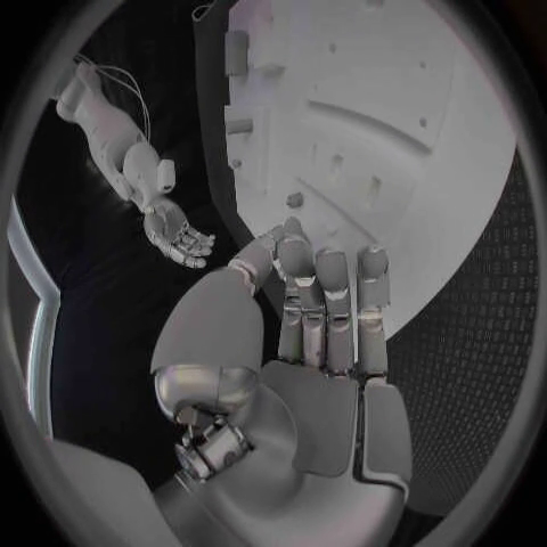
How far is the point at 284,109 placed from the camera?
0.462 feet

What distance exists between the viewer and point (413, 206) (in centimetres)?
8.1

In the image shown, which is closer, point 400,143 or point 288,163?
point 400,143

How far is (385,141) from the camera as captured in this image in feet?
0.259

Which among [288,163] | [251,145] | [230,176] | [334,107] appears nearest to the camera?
[334,107]

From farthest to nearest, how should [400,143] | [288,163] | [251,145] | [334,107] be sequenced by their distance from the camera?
[251,145], [288,163], [334,107], [400,143]

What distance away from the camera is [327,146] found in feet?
0.378

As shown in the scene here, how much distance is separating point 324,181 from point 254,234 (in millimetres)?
243

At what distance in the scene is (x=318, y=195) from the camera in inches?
6.20

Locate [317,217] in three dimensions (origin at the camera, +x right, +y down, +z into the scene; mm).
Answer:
(47, -52, 171)

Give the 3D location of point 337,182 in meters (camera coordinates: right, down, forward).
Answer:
(0.054, -0.064, 0.122)

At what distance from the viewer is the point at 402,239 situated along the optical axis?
9.6 cm

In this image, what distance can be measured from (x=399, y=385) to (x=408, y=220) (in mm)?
157

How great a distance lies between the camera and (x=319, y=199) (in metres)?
0.158

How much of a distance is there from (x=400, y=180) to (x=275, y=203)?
186mm

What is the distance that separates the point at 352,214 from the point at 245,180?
0.246m

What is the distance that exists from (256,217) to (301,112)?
8.05 inches

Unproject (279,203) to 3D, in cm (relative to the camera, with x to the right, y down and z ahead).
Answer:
(0.5, -8.5, 22.7)

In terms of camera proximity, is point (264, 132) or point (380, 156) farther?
point (264, 132)

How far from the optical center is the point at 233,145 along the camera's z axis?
0.849 feet

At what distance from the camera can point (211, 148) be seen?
0.440 metres

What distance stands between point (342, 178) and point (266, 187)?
0.149 meters

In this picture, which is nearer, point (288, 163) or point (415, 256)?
point (415, 256)
